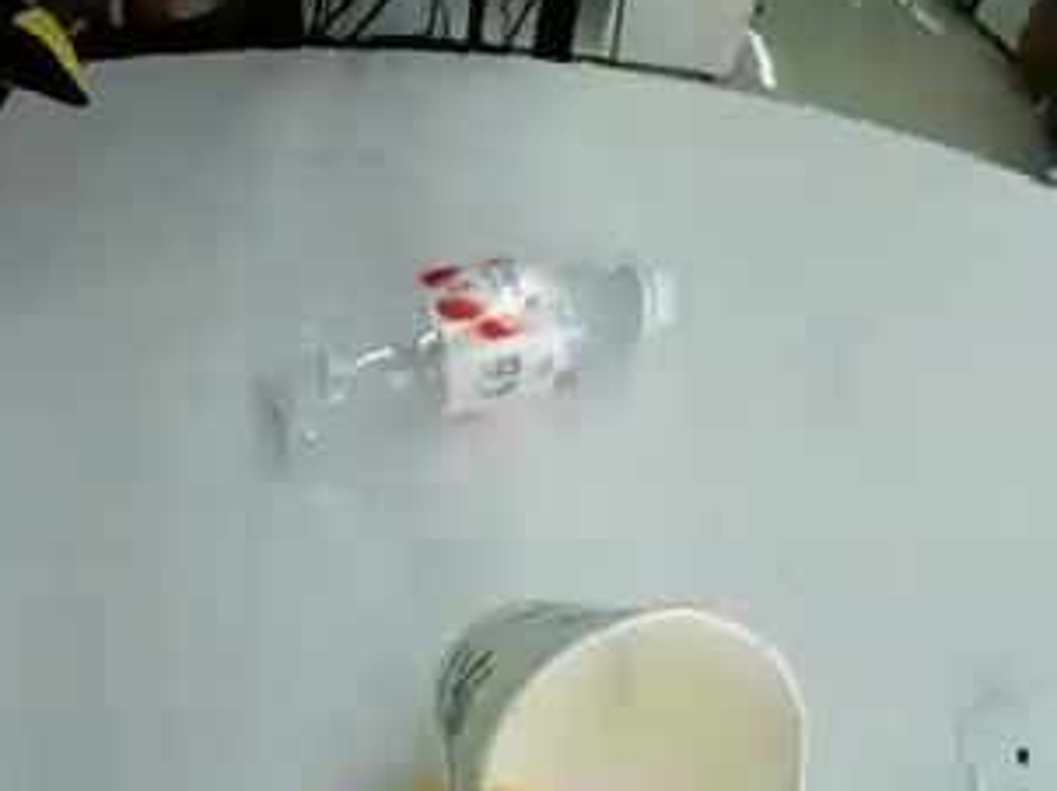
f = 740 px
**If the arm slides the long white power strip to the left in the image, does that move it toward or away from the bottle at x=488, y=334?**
toward

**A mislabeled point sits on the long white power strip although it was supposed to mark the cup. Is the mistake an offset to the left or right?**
right

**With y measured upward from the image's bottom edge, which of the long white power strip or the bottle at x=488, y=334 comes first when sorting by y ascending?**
the long white power strip

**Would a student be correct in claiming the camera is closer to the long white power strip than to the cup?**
no

